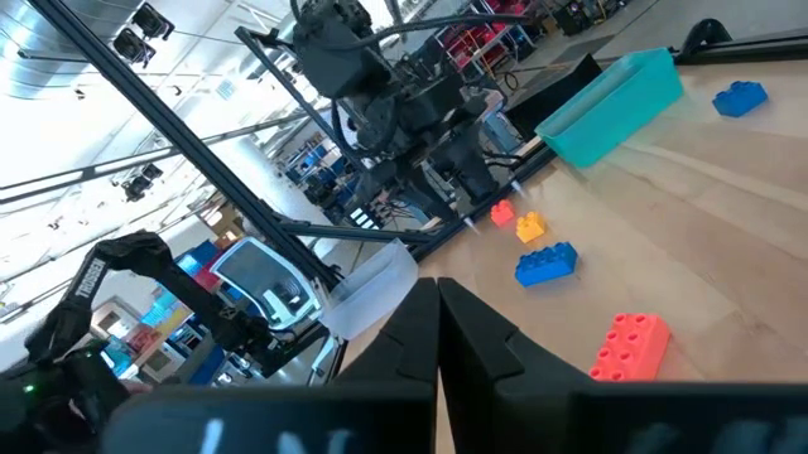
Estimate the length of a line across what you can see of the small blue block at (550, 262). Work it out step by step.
True size ≈ 6.9 cm
Edge pixels: (515, 275), (576, 254)
Size in pixels = √((576 − 515)² + (275 − 254)²) = 65 px
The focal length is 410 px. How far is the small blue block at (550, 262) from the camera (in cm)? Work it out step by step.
Depth = focal length × true size / size in pixels = 410 × 6.9 / 65 = 43.5 cm
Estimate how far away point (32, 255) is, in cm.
383.2
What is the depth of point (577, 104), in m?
0.667
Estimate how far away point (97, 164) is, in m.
3.657
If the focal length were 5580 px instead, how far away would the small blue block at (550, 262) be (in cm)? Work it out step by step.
Depth = focal length × true size / size in pixels = 5580 × 6.9 / 65 = 592.3 cm
